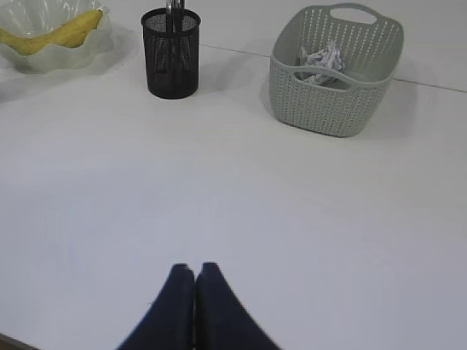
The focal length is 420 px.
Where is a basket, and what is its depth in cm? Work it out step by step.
Pixel: (339, 108)
Opposite edges: (274, 48), (388, 85)
Size in pixels = √((388 − 274)² + (85 − 48)²) = 120 px
Real size ≈ 15.9 cm
Distance = focal length × real size ÷ size in pixels = 420 × 15.9 ÷ 120 = 55.6 cm
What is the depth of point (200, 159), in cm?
52.4
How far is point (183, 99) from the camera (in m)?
0.62
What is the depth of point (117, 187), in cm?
48.8
